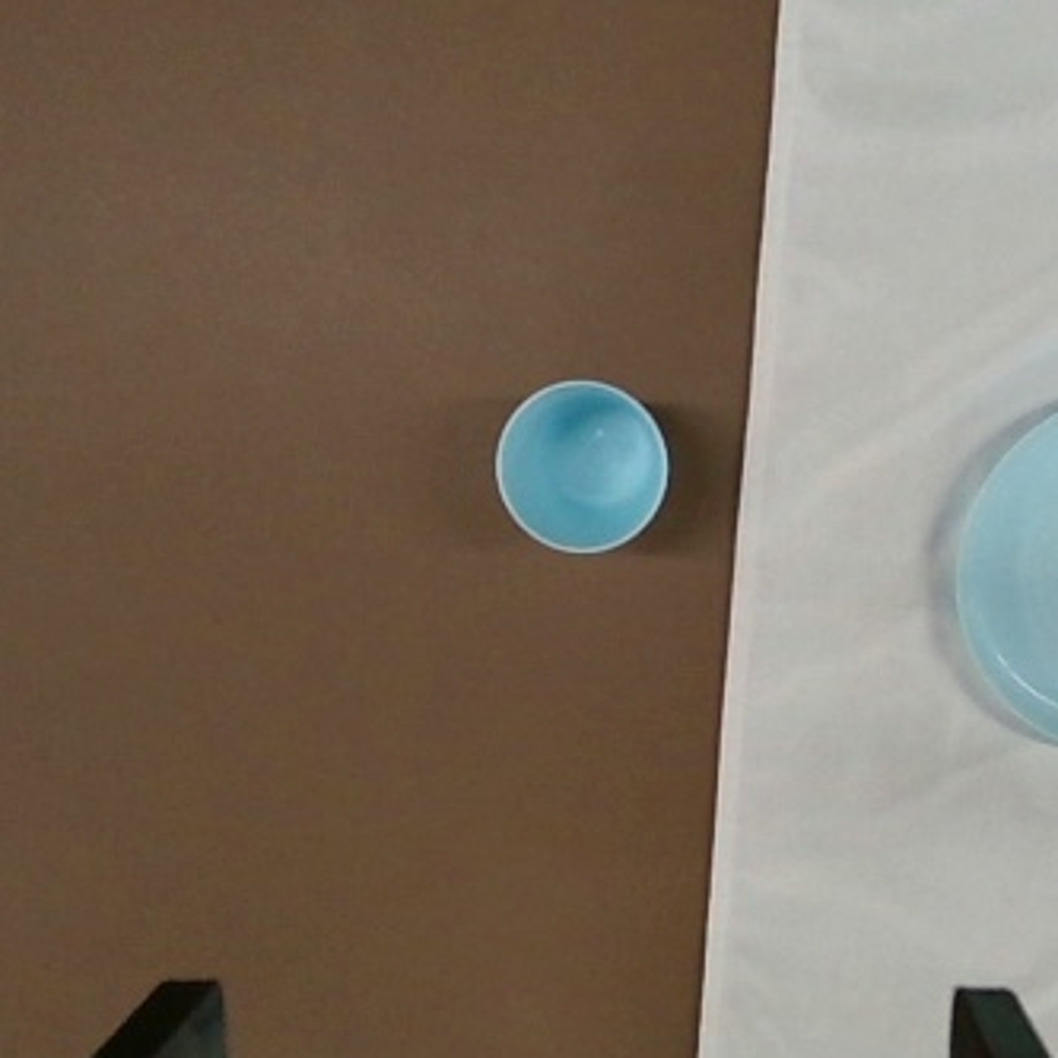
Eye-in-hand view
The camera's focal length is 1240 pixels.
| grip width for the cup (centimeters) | 8.5 |
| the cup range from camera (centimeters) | 63.1 |
